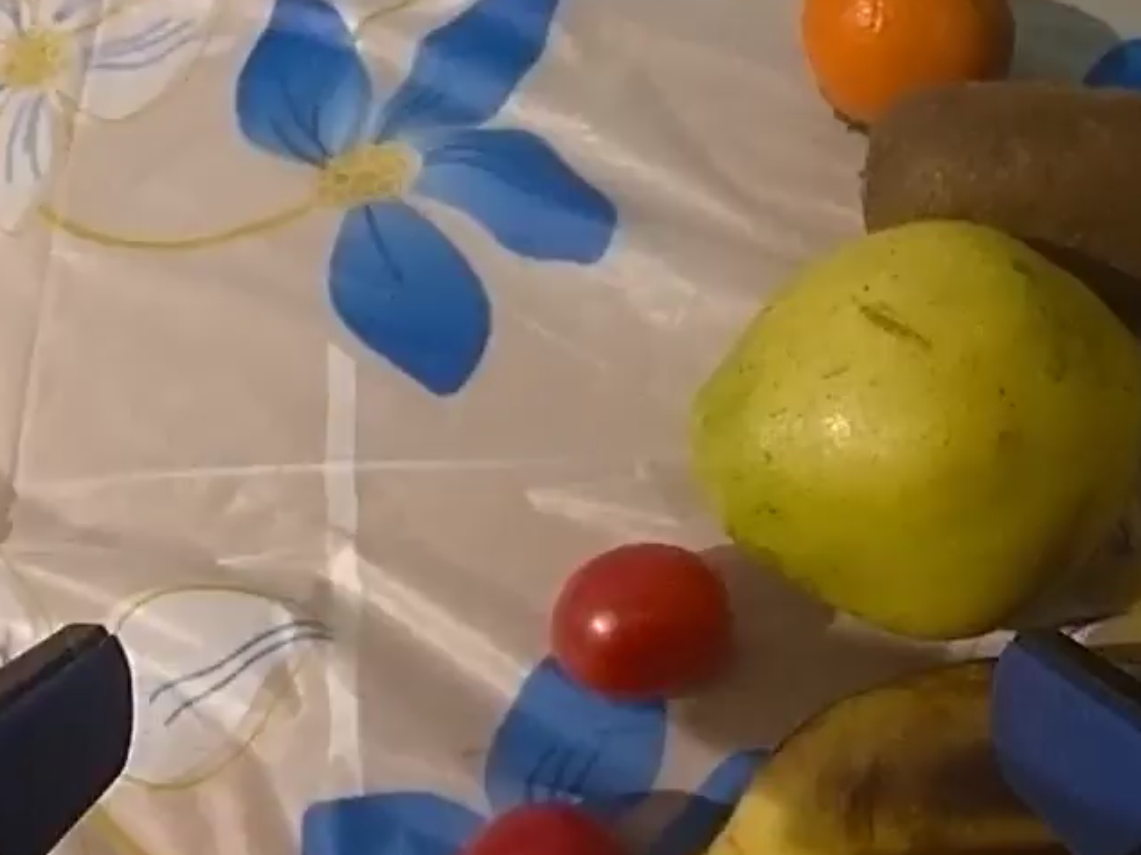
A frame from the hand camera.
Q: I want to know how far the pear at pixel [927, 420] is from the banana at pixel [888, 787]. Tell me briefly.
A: About 5.1 cm, straight-line.
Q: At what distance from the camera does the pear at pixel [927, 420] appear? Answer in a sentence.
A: The depth is 17.1 cm.
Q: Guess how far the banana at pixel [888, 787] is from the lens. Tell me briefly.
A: About 17.4 cm from the camera.
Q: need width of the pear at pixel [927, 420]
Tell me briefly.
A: Around 5.9 cm across.
